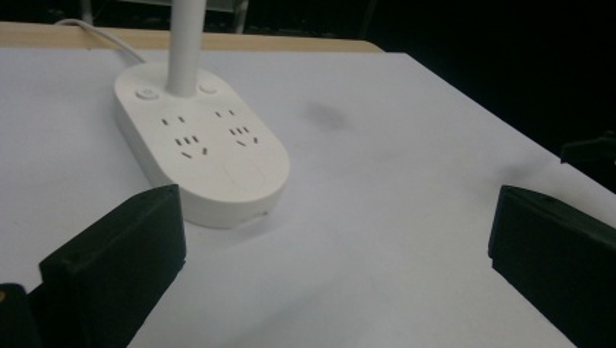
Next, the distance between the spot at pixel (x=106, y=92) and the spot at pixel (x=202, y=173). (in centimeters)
15.2cm
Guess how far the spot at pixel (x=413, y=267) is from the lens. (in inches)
10.1in
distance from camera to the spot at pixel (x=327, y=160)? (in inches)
12.6in
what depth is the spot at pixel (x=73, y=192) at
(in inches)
8.0in
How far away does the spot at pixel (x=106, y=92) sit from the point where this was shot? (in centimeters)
28.3cm
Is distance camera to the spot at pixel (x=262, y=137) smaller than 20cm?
No
